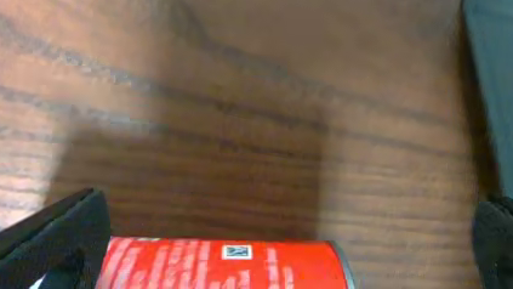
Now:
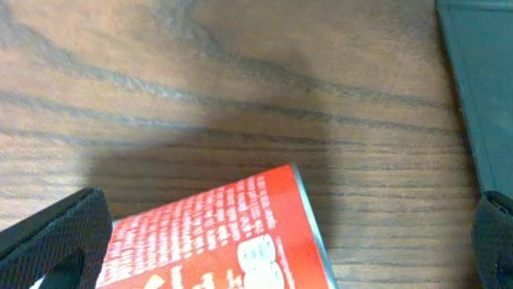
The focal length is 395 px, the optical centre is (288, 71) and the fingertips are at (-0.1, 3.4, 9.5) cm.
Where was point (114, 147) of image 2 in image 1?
[57, 144]
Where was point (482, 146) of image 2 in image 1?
[511, 180]
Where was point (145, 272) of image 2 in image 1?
out of view
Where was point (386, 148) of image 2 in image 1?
[390, 171]
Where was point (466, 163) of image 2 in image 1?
[478, 194]
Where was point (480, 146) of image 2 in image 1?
[510, 180]
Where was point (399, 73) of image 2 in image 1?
[412, 84]
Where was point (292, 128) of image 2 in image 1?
[282, 138]
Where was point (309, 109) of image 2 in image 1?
[304, 118]
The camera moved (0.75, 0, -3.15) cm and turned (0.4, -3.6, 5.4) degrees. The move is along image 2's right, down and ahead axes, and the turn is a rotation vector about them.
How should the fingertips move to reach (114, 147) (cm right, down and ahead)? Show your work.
Match in image 1: (57, 144)
Lens distortion: small
With the camera's turn undone = (57, 144) rotated by (-0.4, 3.6, -5.4) degrees = (96, 164)
Shift in x = 96 - 114 = -18 px
Pixels from centre = 96 - 288 = -192 px
Depth = (focal length * move right - pixels from centre * move ahead) / shift = (395 * 0.75 - (-192) * (-3.15)) / (-18) = (296.25 - 604.8) / (-18) = -308.55 / (-18) = 17.1 cm
Right of the camera = (x - centre x) * depth / focal length = (114 - 288) * 17.1 / 395 = -7.5 cm
Down from the camera = (y - centre y) * depth / focal length = (147 - 71) * 17.1 / 395 = 3.3 cm
Offset = (right, down, depth) - fingertips = (-7.5, 3.3, 17.1) - (-0.1, 3.4, 9.5) = (-7.4, -0.1, 7.6) cm
Is that point where the fingertips would close? no
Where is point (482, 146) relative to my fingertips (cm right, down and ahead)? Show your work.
Match in image 1: (511, 180)
Lens distortion: small
With the camera's turn undone = (511, 180) rotated by (-0.4, 3.6, -5.4) degrees = (555, 164)
Shift in x = 555 - 482 = 73 px
Pixels from centre = 555 - 288 = 267 px
Depth = (focal length * move right - pixels from centre * move ahead) / shift = (395 * 0.75 - 267 * (-3.15)) / 73 = (296.25 - (-841.05)) / 73 = 1137.3 / 73 = 15.6 cm
Right of the camera = (x - centre x) * depth / focal length = (482 - 288) * 15.6 / 395 = 7.7 cm
Down from the camera = (y - centre y) * depth / focal length = (146 - 71) * 15.6 / 395 = 3.0 cm
Offset = (right, down, depth) - fingertips = (7.7, 3.0, 15.6) - (-0.1, 3.4, 9.5) = (7.8, -0.4, 6.1) cm
Is that point where the fingertips would close? no
